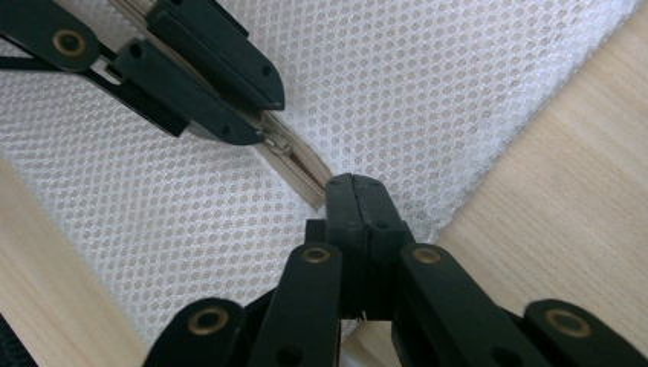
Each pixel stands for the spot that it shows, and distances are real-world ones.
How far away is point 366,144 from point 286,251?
0.045m

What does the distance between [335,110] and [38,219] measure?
12.1cm

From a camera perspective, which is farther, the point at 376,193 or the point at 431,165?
the point at 431,165

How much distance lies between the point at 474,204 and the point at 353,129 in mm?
46

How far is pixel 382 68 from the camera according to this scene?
0.115 meters

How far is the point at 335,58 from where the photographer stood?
0.117 metres

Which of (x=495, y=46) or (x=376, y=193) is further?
(x=495, y=46)

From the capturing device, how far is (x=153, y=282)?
0.116 meters

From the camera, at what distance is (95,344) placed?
118mm

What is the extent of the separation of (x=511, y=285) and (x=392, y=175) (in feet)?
0.165

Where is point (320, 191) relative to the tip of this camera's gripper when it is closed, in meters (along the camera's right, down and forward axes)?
(-0.010, -0.004, 0.000)

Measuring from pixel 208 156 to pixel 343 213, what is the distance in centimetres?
6.5

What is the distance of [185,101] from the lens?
8.2 centimetres

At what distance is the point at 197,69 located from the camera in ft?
0.324

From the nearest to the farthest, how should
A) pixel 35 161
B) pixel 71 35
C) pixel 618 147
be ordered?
pixel 71 35 < pixel 618 147 < pixel 35 161

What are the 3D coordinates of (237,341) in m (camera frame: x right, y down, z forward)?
(-0.012, 0.023, 0.048)

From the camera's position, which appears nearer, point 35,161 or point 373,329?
point 373,329

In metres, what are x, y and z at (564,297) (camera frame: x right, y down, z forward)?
(0.074, 0.035, 0.101)

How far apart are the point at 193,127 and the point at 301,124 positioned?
0.038 metres

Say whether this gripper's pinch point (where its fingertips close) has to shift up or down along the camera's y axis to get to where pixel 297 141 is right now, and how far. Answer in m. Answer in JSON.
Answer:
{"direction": "up", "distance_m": 0.021}

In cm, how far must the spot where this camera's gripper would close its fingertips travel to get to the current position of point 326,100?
3.6

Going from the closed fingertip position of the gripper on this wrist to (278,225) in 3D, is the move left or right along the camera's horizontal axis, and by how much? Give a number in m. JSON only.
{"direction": "left", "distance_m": 0.024}

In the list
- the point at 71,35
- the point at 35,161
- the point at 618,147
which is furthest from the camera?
the point at 35,161

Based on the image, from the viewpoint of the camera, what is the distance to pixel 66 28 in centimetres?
6.5

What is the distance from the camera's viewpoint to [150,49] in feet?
0.243

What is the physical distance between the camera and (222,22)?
0.087m

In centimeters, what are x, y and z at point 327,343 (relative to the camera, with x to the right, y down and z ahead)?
(0.1, 2.2, 4.5)
